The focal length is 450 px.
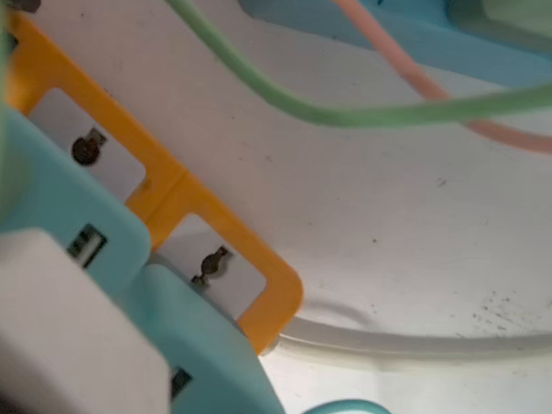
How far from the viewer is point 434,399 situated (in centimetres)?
22.3

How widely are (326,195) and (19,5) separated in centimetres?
12.3

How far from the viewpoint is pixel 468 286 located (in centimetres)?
22.1

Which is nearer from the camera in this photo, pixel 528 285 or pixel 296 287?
pixel 296 287

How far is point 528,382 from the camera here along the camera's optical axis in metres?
0.244

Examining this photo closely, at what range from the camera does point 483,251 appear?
0.222m

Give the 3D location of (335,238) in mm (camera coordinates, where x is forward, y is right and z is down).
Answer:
(190, 21, 12)

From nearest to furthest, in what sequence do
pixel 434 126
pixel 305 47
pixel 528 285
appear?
1. pixel 305 47
2. pixel 434 126
3. pixel 528 285

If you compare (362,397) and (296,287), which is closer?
(296,287)

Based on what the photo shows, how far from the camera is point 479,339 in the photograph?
22.8 cm

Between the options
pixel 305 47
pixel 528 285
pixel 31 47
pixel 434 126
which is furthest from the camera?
pixel 528 285

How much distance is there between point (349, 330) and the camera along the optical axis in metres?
0.199

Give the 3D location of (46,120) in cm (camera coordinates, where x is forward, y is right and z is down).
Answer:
(11.5, -6.3, -2.3)

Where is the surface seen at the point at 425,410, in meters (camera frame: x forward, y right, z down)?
(0.222, 0.064, 0.086)

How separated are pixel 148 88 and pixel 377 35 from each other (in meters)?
0.077

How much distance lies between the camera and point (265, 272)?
14.4cm

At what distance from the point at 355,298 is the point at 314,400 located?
0.144 feet

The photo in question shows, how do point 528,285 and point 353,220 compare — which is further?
point 528,285

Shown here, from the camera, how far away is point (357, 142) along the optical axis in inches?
7.43

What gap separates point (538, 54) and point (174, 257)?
0.135 metres

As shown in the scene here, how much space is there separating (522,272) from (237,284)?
5.85 inches

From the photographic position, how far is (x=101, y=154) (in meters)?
0.122

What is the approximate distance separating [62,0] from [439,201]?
6.37 inches
